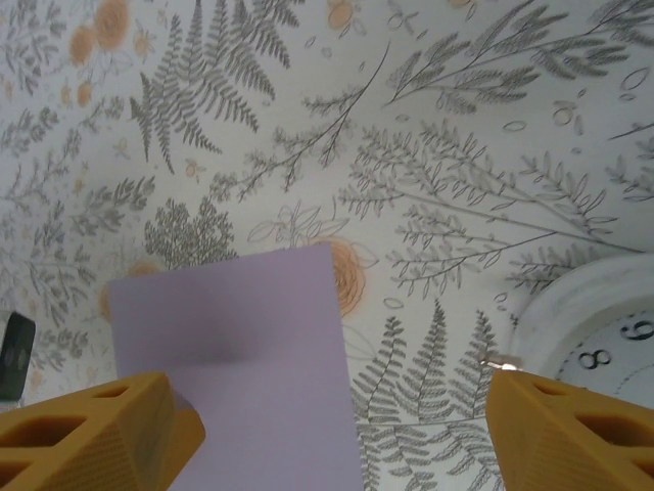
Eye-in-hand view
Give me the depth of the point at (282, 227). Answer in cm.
22
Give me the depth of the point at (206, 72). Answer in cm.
24
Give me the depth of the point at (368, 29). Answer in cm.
19
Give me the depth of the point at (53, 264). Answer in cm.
34
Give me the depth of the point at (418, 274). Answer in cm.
18
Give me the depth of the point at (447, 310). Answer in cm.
17
